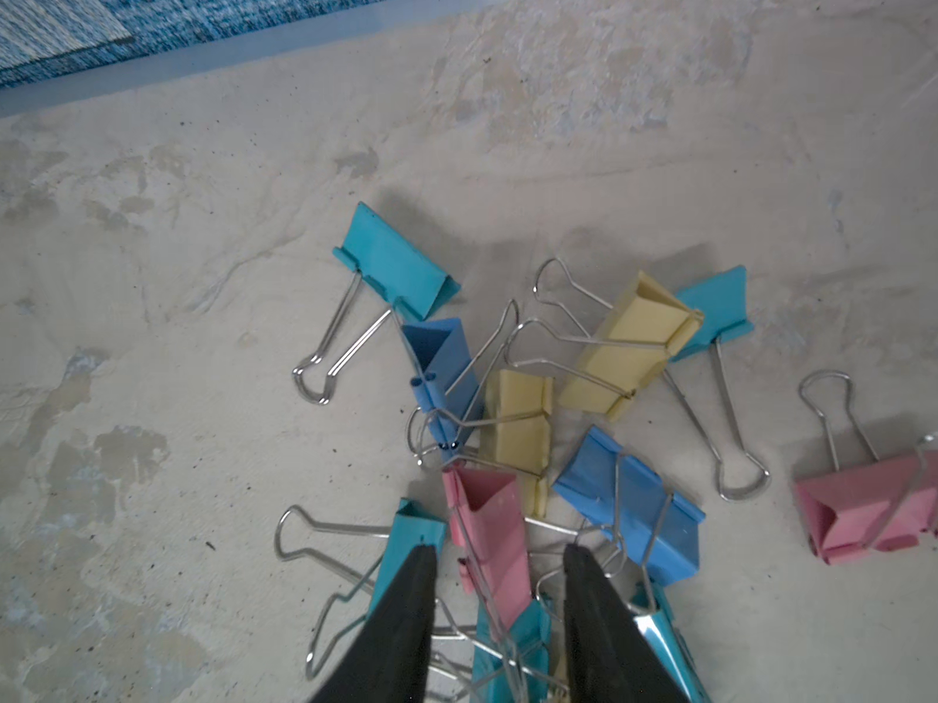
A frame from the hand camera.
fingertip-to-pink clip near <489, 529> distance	3 centimeters
